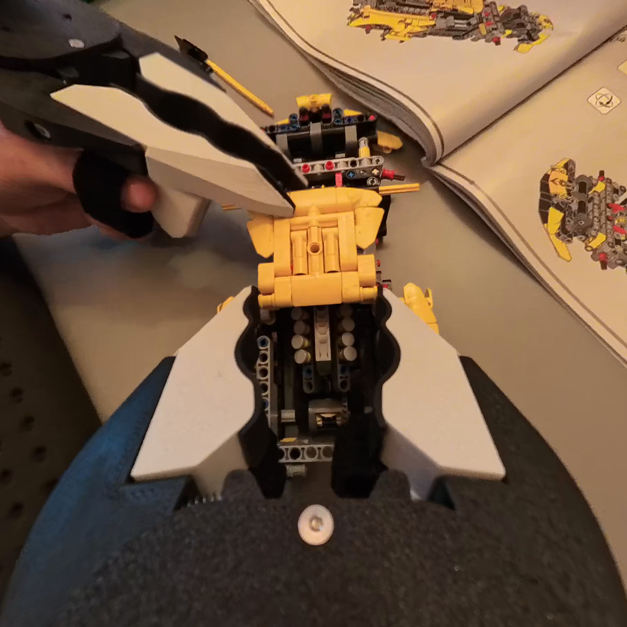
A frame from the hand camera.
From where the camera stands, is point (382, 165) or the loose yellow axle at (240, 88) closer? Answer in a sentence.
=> Checking point (382, 165) against the loose yellow axle at (240, 88), the one with less depth is point (382, 165).
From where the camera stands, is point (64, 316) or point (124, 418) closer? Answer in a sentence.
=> Checking point (64, 316) against point (124, 418), the one with less depth is point (124, 418).
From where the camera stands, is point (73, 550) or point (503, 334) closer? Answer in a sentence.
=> Checking point (73, 550) against point (503, 334), the one with less depth is point (73, 550).
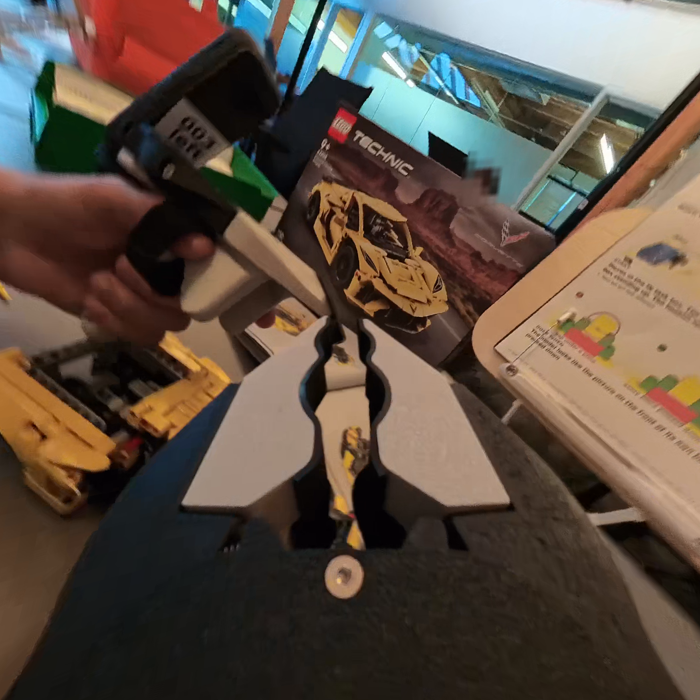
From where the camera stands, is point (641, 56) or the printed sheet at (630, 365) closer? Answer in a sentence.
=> Checking point (641, 56) against the printed sheet at (630, 365), the one with less depth is the printed sheet at (630, 365).
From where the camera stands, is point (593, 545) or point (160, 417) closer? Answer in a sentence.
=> Checking point (593, 545) against point (160, 417), the one with less depth is point (593, 545).
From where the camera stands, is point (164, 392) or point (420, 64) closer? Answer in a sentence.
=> Checking point (164, 392) against point (420, 64), the one with less depth is point (164, 392).
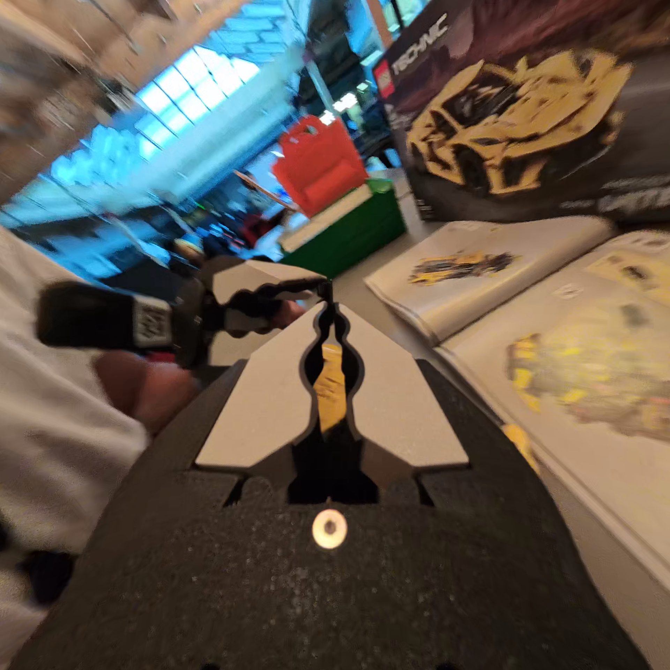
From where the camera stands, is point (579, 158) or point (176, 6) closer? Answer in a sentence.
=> Checking point (579, 158) against point (176, 6), the one with less depth is point (579, 158).
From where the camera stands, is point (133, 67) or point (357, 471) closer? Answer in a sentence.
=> Checking point (133, 67) against point (357, 471), the one with less depth is point (357, 471).
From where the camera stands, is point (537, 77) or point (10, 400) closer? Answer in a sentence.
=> Checking point (537, 77) against point (10, 400), the one with less depth is point (10, 400).
